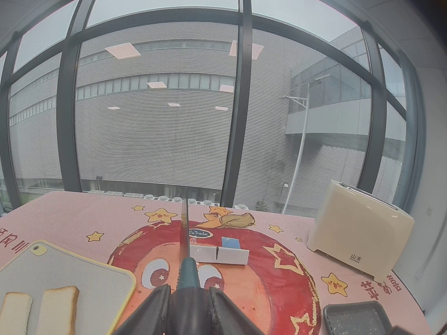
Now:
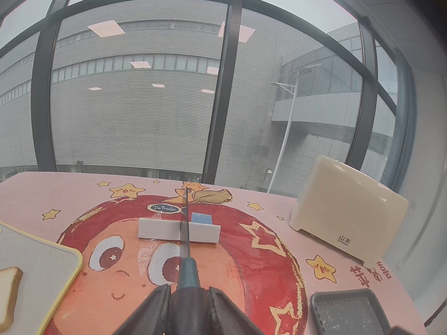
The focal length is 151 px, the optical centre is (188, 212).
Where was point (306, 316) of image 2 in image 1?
[320, 324]
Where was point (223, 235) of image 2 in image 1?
[250, 257]
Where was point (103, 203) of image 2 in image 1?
[142, 228]
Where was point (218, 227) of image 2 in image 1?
[247, 251]
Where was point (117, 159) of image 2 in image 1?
[140, 179]
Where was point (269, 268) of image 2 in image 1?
[289, 285]
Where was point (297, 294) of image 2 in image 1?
[312, 307]
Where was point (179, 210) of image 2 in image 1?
[210, 234]
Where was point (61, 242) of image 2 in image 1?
[112, 263]
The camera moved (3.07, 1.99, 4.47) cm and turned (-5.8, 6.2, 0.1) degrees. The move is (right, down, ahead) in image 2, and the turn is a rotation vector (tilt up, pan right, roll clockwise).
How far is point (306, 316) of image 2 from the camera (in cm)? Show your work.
Same point in image 1: (320, 324)
Lens distortion: too large to triangulate
Estimated depth ≈ 12.1 cm
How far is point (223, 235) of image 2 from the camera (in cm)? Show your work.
Same point in image 1: (250, 257)
Lens distortion: small
Corrected for the turn = (250, 257) rotated by (5.8, -6.2, -0.1) degrees = (230, 239)
Shift in x = 230 - 223 = 7 px, too small to triangulate
Estimated depth ≈ 23.8 cm
